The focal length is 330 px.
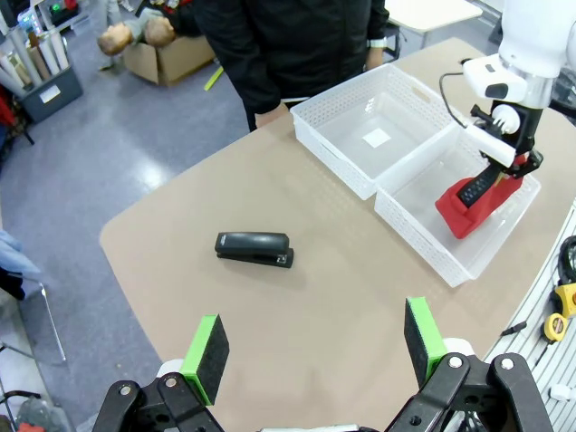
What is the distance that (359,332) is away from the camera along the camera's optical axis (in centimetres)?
45.6

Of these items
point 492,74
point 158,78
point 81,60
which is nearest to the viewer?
point 492,74

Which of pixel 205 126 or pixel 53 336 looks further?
pixel 205 126

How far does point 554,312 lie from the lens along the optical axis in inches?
22.50

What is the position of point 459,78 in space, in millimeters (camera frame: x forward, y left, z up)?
(779, -479, 387)

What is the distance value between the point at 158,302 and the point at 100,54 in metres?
3.182

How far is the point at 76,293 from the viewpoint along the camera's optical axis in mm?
1413

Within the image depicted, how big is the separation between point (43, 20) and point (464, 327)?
395.2 cm

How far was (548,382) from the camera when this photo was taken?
0.494 metres

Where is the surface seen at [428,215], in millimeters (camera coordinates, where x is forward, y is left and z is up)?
(555, -253, 2)

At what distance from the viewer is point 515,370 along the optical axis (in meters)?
0.074

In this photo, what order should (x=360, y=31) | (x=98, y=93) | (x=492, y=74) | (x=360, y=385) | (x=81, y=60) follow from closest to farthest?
(x=492, y=74) < (x=360, y=385) < (x=360, y=31) < (x=98, y=93) < (x=81, y=60)

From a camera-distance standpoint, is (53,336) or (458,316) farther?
(53,336)

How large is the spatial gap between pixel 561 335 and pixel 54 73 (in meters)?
3.202

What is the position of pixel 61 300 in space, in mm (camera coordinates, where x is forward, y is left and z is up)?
(1389, 1183, -433)

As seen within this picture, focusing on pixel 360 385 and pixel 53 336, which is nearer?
pixel 360 385

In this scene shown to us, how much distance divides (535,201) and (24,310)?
2.201 meters

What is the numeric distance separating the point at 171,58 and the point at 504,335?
2311 millimetres

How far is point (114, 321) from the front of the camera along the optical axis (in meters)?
1.351

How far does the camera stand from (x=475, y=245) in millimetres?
521

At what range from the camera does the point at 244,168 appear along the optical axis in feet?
2.002

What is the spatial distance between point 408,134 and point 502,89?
13.38 inches

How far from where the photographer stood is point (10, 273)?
1179 millimetres
